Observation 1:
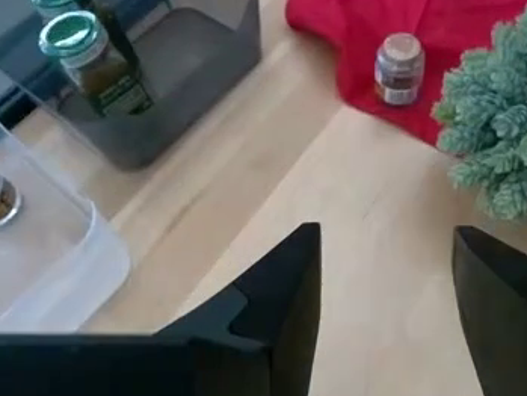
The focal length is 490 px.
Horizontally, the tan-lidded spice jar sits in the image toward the right.
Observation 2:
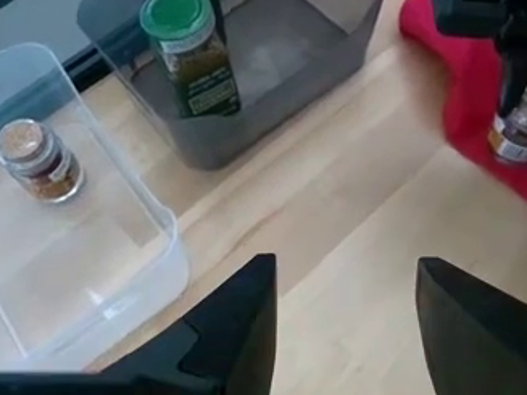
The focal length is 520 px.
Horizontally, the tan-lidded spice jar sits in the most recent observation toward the left.
